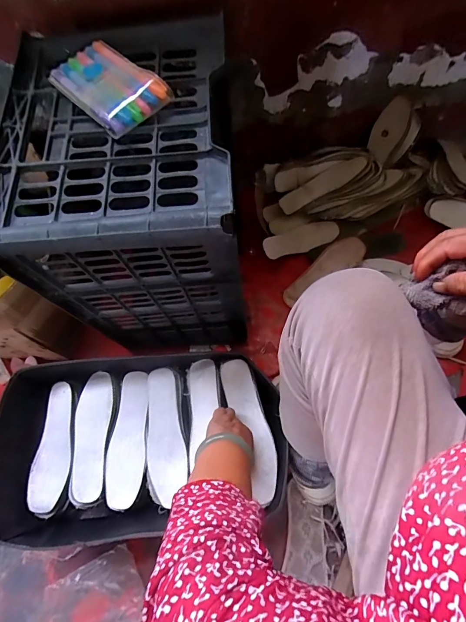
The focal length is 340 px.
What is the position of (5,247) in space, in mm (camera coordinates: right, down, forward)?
(-240, -67, 358)

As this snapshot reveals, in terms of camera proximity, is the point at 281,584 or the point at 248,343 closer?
the point at 281,584

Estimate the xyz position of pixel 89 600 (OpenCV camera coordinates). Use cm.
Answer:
(-26.7, 53.7, 63.0)

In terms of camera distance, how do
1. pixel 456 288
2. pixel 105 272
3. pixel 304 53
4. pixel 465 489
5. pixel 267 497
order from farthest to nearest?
pixel 304 53 → pixel 267 497 → pixel 105 272 → pixel 456 288 → pixel 465 489

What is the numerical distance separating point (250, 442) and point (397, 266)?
0.559 m

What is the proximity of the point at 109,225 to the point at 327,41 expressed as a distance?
59.6 cm

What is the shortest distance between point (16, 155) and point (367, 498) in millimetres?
515

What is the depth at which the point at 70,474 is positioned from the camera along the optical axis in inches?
23.92

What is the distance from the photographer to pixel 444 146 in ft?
2.949

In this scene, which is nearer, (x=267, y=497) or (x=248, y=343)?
(x=267, y=497)

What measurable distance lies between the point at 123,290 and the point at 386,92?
72.4cm

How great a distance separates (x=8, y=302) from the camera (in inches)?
22.40

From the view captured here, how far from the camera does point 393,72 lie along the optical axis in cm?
71.1

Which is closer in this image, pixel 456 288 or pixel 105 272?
pixel 456 288

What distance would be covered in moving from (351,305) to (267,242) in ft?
1.607

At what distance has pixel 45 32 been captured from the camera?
0.550 metres

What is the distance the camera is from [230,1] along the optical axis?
0.556 meters

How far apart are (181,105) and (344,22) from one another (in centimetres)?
42.4

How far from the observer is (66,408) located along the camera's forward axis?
0.643 meters

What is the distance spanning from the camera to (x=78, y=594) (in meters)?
0.631

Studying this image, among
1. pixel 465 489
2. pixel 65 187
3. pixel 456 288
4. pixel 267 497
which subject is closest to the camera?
pixel 465 489

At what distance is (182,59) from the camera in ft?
1.493

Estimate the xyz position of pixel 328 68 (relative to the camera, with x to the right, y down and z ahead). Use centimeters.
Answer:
(19.3, -49.0, 68.6)
